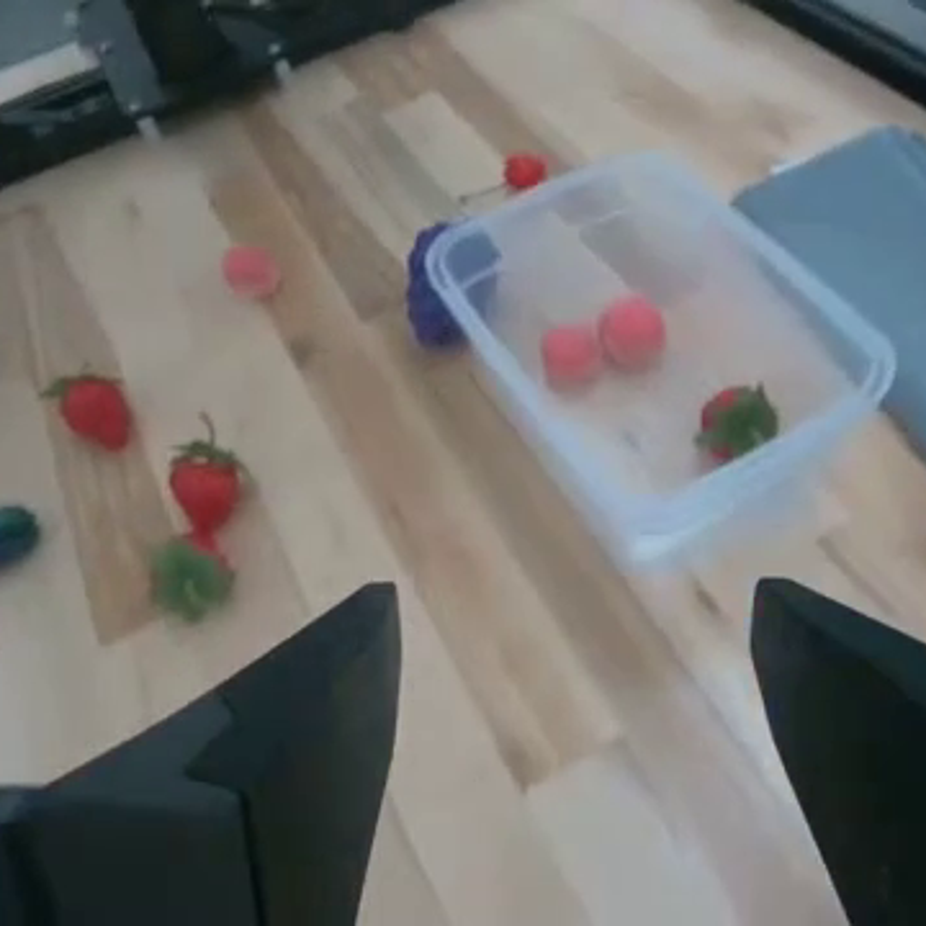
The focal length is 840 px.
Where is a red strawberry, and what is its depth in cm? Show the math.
Position in the image: (93, 407)
Endpoints: (68, 379), (128, 439)
Apparent span = sqrt((128 - 68)^2 + (439 - 379)^2) = 85 px
Physical span ≈ 4.1 cm
Depth = focal length * physical span / apparent span = 840 * 4.1 / 85 = 40.5 cm
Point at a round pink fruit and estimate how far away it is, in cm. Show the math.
Position in the image: (631, 320)
Endpoints: (632, 297), (632, 369)
Apparent span = 369 - 297 = 72 px
Physical span ≈ 3.5 cm
Depth = focal length * physical span / apparent span = 840 * 3.5 / 72 = 40.8 cm
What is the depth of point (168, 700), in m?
0.35
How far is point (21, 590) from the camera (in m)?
0.39
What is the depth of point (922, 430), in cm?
36.5
